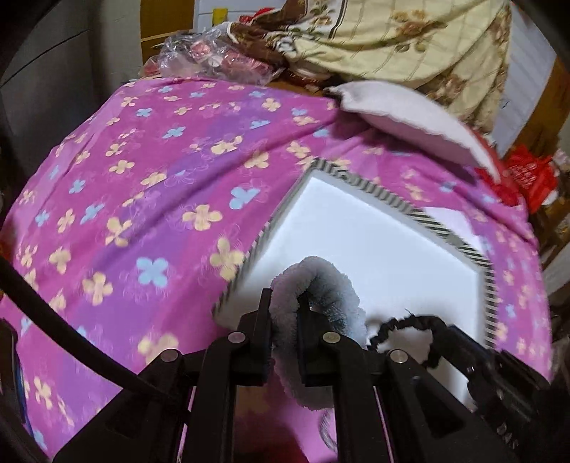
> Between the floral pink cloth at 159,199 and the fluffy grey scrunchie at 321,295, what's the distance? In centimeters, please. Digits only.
21.5
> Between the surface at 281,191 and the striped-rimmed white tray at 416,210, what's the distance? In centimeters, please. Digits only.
18.2
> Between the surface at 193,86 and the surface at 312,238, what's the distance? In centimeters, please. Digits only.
51.9
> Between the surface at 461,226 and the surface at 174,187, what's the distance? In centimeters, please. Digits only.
47.3
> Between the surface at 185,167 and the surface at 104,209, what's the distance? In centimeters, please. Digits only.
13.2
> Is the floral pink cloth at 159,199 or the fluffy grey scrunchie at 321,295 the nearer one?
fluffy grey scrunchie
